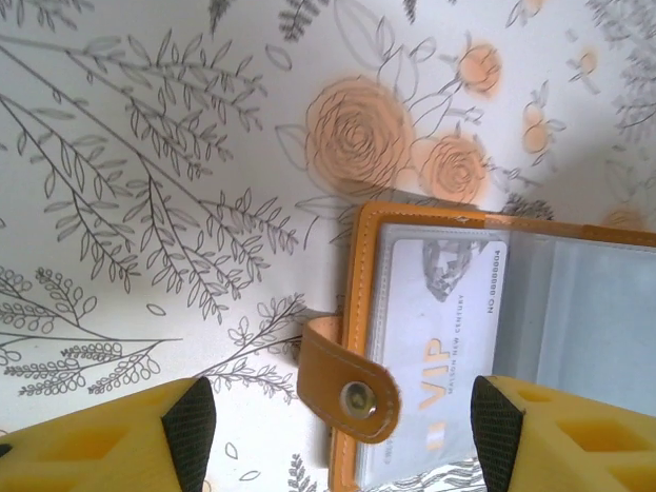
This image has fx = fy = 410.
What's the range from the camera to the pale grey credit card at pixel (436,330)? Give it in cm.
14.5 cm.
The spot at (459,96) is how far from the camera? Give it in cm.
15.0 cm.
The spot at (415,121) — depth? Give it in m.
0.145 m.
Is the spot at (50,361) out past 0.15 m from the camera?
No.
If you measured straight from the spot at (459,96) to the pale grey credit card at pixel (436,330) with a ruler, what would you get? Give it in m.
0.086 m.
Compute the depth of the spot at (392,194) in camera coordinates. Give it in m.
0.146 m.
